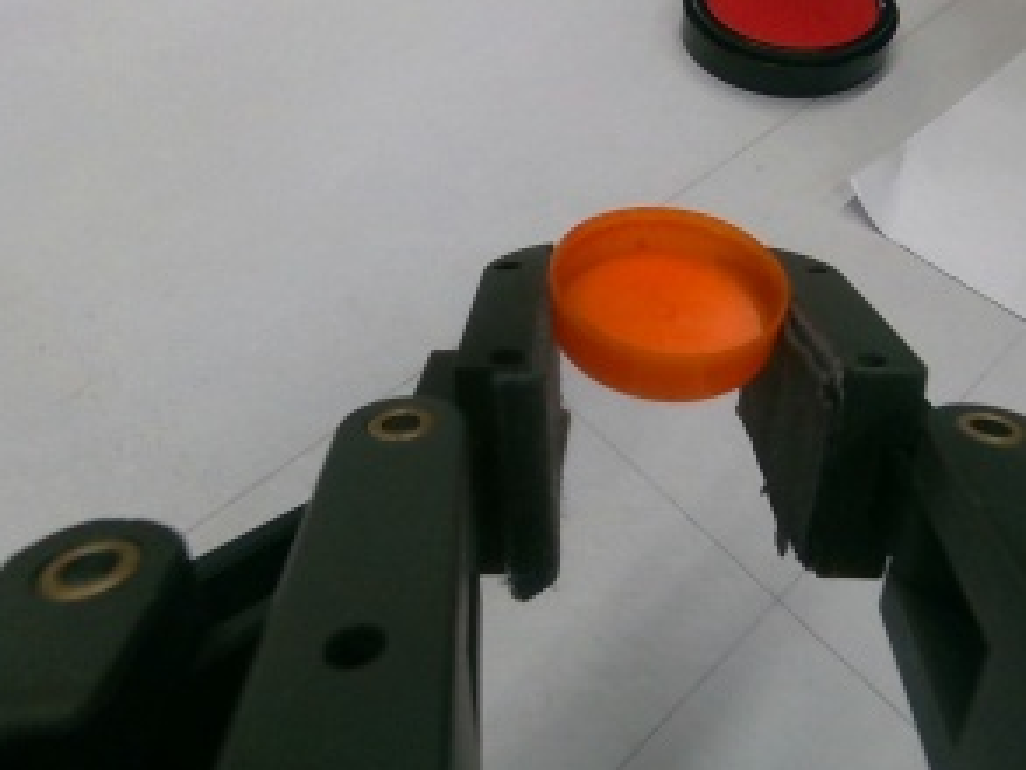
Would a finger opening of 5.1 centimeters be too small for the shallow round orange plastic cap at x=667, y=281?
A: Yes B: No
B
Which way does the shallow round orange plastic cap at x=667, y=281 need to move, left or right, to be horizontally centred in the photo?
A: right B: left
B
